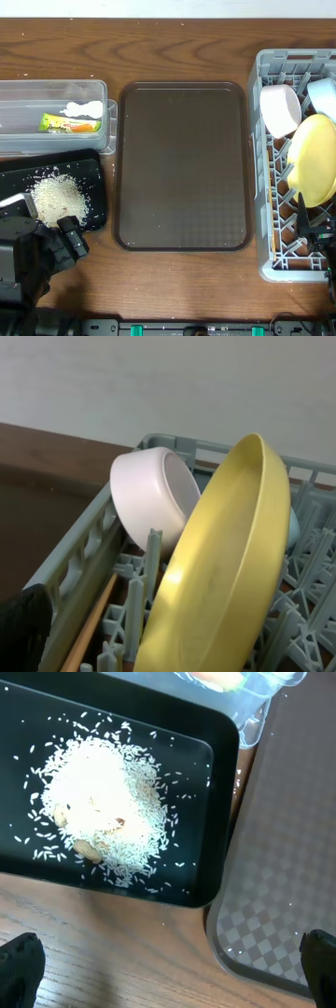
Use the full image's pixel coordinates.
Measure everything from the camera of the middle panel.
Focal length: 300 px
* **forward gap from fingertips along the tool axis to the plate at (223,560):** 12.7 centimetres
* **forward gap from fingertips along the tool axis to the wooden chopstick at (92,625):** 10.7 centimetres
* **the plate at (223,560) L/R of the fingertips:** right
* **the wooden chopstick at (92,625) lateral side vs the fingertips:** left
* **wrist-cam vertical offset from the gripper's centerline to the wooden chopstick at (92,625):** down 12.0 centimetres
